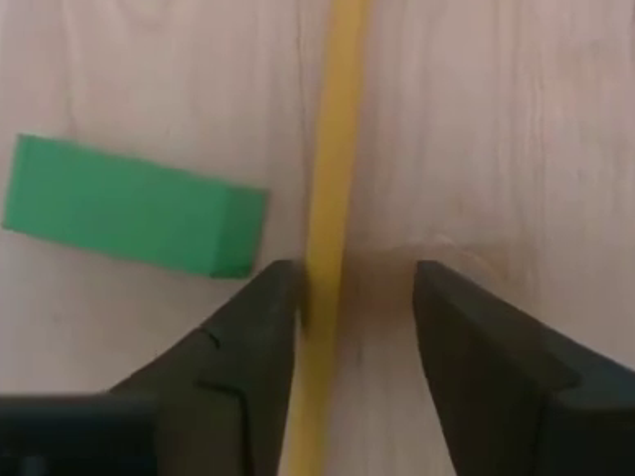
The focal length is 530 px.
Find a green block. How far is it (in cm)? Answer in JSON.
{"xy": [120, 206], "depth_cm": 9.6}
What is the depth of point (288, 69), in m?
0.098
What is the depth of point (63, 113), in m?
0.101
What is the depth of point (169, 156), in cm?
10.1
